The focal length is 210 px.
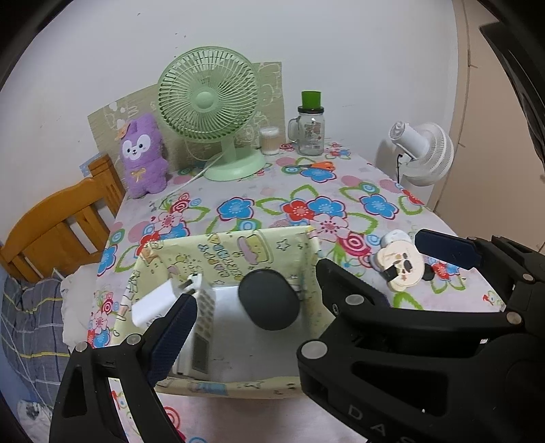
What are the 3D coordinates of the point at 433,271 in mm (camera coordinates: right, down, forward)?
(251, 52, 258)

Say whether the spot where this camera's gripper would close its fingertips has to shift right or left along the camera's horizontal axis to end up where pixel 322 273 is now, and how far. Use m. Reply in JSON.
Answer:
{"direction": "right", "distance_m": 0.025}

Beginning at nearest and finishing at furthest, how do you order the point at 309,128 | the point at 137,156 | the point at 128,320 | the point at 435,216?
1. the point at 128,320
2. the point at 435,216
3. the point at 137,156
4. the point at 309,128

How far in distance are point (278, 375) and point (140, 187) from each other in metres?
0.533

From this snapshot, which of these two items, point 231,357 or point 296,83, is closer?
point 231,357

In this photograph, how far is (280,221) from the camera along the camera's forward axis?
367 millimetres

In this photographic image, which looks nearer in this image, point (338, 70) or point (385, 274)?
point (385, 274)

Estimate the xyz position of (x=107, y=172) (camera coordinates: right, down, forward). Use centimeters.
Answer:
(-48.7, -19.0, 44.3)

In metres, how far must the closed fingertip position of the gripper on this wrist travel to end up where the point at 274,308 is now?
0.073

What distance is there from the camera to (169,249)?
215 mm

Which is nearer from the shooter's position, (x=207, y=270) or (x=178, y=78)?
(x=207, y=270)

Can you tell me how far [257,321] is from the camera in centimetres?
18.7

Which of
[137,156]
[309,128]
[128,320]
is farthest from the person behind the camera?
[309,128]

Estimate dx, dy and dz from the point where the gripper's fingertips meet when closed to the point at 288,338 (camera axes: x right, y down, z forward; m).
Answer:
(0.016, 0.079, 0.087)

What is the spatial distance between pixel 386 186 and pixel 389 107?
52.4cm

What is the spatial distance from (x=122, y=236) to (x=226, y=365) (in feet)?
1.203

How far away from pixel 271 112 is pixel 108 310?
0.653 meters

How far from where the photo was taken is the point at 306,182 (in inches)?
17.91

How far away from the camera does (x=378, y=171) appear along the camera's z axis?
484 mm

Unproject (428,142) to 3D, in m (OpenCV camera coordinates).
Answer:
(0.602, -0.376, 0.593)

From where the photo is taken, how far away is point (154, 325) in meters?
0.078

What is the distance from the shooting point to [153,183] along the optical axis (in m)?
0.469

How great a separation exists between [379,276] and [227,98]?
0.401 metres

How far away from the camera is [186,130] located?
1.183 feet

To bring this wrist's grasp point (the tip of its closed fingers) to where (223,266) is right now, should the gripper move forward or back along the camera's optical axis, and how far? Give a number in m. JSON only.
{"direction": "forward", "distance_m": 0.105}

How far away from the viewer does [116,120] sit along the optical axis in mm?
396

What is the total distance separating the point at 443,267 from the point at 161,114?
23.71 inches
